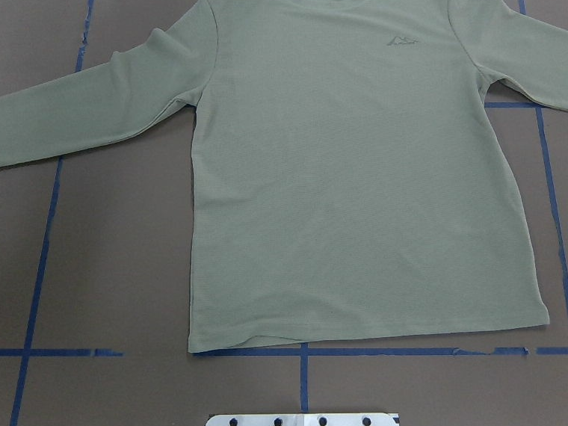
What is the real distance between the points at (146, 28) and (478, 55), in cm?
59.7
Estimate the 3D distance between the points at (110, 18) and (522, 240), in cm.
80.7
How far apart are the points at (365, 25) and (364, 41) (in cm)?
3.0
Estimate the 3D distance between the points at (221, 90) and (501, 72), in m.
0.487
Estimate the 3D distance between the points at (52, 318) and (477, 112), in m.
0.736
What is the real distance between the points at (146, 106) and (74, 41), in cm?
19.3
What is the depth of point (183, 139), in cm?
87.5
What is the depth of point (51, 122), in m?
0.879
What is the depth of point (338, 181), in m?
0.849
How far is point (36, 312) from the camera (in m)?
0.771
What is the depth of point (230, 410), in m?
0.723
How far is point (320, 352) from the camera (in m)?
0.760
